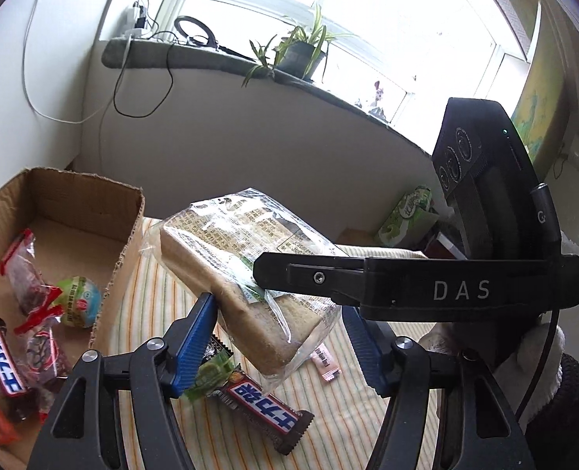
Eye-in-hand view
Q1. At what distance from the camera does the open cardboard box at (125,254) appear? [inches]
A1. 5.1

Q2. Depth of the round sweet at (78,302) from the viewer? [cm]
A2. 11.8

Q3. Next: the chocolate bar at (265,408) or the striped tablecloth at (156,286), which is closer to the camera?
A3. chocolate bar

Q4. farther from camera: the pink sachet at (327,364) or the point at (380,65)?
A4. point at (380,65)

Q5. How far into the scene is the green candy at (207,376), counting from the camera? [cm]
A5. 14.5

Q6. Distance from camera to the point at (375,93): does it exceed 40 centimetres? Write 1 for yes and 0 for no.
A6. 1

